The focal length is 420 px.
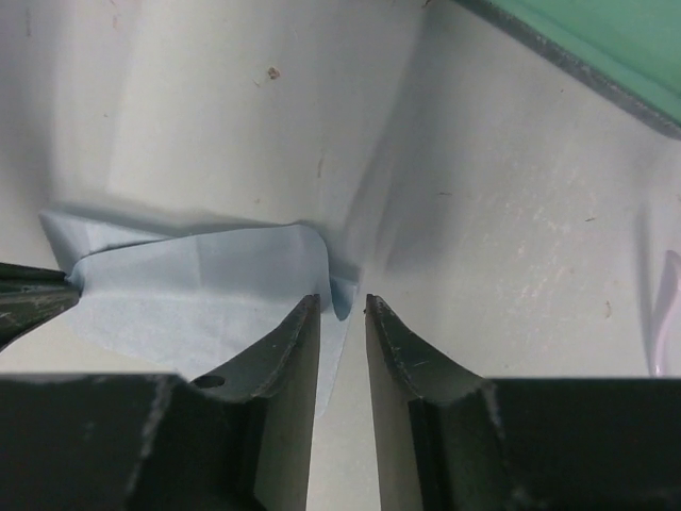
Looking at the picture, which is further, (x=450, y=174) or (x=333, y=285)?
(x=333, y=285)

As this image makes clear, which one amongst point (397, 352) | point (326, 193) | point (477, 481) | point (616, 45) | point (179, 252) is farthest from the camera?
point (179, 252)

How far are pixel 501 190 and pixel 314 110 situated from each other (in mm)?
71

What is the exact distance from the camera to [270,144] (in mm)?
155

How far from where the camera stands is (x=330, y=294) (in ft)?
0.549

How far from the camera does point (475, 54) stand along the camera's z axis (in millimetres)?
131

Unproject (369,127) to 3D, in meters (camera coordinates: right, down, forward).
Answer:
(0.008, -0.046, 0.145)

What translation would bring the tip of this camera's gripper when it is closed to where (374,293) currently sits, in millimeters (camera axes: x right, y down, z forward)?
(12, -3, 14)

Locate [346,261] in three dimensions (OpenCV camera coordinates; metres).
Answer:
(0.000, 0.001, 0.162)

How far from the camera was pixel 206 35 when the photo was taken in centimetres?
14.9

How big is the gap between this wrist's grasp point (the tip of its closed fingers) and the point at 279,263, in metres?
0.035

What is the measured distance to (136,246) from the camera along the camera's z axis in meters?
0.176

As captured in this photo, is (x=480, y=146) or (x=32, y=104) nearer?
(x=480, y=146)

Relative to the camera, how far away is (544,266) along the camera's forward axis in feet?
0.478

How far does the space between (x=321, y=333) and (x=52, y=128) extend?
0.143 m

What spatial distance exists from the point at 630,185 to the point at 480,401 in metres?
0.132

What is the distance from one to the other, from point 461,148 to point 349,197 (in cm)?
4.3

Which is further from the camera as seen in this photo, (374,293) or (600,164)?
(374,293)

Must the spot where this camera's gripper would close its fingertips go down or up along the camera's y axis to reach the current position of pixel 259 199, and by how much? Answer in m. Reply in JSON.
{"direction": "up", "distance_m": 0.040}

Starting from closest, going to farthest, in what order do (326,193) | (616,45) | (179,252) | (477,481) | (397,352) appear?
1. (477,481)
2. (397,352)
3. (616,45)
4. (326,193)
5. (179,252)

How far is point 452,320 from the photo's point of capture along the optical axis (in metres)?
0.159

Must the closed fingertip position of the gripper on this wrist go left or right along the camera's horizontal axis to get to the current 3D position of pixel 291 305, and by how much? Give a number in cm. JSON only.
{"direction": "left", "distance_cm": 2.1}

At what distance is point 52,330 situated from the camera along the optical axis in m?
0.210

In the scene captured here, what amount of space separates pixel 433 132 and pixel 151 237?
124mm

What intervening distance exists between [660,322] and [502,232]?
0.204 feet

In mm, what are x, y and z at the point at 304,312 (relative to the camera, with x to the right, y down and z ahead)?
(-12, 16, 122)

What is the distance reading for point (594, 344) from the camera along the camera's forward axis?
0.149m
